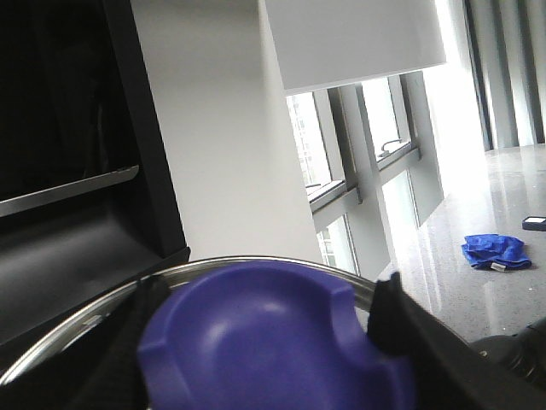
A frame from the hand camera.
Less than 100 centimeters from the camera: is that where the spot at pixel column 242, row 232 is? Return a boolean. True
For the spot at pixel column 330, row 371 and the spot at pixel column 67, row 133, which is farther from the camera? The spot at pixel column 67, row 133
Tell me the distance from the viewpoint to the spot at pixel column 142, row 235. 45.6 centimeters
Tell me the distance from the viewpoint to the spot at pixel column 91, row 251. 41.5 centimeters
